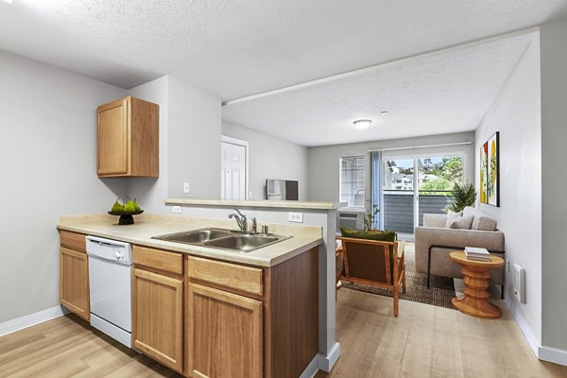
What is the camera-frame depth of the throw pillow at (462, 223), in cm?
340.3
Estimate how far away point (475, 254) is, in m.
2.67
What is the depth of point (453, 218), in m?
4.42
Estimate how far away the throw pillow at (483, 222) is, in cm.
326.6
